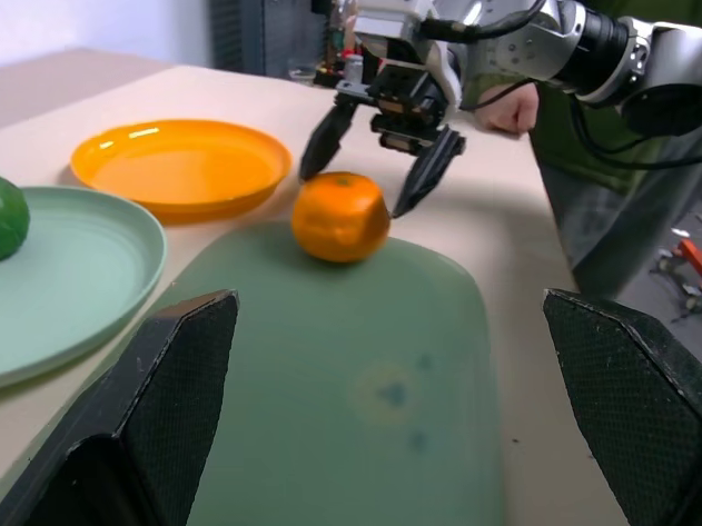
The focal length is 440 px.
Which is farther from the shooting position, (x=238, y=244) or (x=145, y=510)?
(x=238, y=244)

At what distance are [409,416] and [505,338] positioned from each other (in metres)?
0.094

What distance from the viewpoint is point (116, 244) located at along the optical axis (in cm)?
31.2

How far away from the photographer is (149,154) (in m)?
0.446

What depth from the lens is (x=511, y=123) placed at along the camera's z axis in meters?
0.650

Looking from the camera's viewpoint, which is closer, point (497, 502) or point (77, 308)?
point (497, 502)

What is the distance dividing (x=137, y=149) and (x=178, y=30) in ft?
2.473

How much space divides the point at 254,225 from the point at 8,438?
0.693ft

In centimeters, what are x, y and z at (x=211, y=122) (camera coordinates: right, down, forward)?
(-15.7, -15.9, 49.3)

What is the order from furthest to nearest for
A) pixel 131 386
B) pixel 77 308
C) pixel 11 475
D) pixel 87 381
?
1. pixel 77 308
2. pixel 87 381
3. pixel 11 475
4. pixel 131 386

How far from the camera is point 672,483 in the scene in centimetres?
6.1

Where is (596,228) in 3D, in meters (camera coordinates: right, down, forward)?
(0.469, -0.066, 0.828)

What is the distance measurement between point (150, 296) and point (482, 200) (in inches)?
12.56

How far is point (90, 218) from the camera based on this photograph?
0.331 m

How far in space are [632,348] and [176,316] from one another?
77mm

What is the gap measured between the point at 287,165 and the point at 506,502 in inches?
13.31

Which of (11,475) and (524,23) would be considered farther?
(524,23)

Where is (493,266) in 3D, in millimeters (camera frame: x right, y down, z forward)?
(113, 3, 346)

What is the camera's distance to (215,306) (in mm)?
88

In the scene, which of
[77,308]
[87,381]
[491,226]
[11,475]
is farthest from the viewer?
[491,226]

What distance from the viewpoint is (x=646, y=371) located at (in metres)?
0.067

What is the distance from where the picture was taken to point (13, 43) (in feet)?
2.202

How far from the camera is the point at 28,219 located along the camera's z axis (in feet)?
0.974
